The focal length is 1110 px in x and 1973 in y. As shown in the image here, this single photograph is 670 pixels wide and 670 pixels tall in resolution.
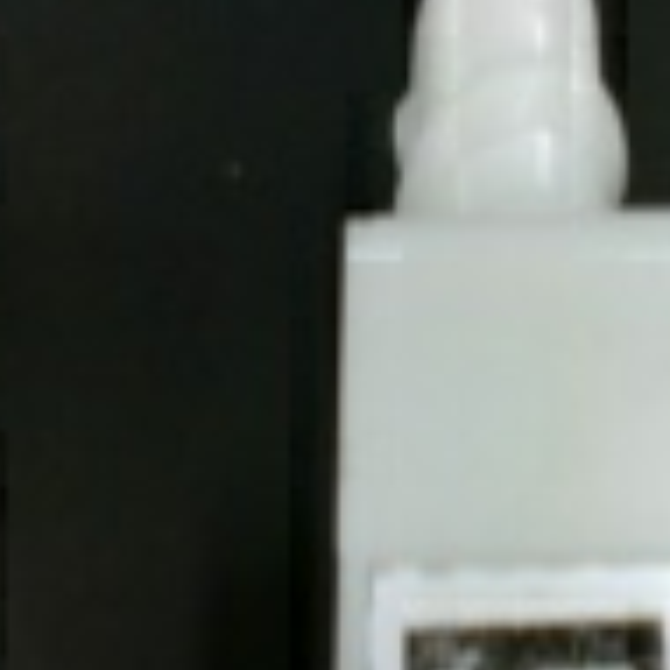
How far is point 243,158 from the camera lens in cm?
13.7

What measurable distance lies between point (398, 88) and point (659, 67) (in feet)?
0.11

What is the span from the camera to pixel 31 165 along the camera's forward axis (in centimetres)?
13.9

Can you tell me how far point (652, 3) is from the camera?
141mm

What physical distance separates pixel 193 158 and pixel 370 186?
21mm

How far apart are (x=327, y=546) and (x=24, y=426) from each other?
0.03 meters

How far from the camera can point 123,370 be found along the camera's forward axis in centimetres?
12.8

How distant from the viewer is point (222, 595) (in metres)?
0.12

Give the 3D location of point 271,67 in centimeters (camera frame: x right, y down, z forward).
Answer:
(-0.8, -1.9, 14.1)

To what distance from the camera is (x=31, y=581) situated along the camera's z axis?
12.0cm

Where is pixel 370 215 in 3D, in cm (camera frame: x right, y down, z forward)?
(0.4, -0.8, 13.3)

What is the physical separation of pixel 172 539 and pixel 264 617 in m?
0.01

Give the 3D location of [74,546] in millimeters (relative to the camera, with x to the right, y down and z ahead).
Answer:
(-27, 13, 121)

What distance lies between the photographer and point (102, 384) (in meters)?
0.13

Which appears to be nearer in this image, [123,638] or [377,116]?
[123,638]

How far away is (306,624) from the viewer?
116 mm

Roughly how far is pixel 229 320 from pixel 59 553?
0.91 inches

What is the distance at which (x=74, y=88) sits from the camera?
142mm
